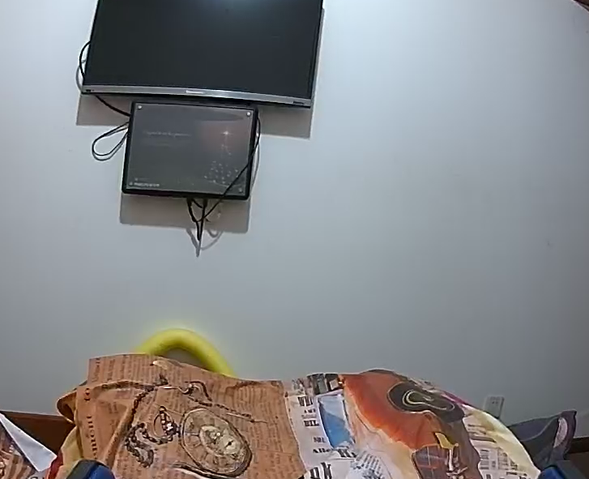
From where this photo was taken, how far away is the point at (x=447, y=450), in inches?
Around 29.8 in.
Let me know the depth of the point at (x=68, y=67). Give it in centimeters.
Depth: 147.2 cm.
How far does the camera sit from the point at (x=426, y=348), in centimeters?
The point at (x=426, y=348) sits about 173.4 cm away.
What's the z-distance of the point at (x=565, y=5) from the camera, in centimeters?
The point at (x=565, y=5) sits about 174.9 cm away.
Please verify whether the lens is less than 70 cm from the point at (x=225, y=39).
No
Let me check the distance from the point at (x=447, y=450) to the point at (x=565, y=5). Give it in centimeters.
Straight line: 193.2 cm.
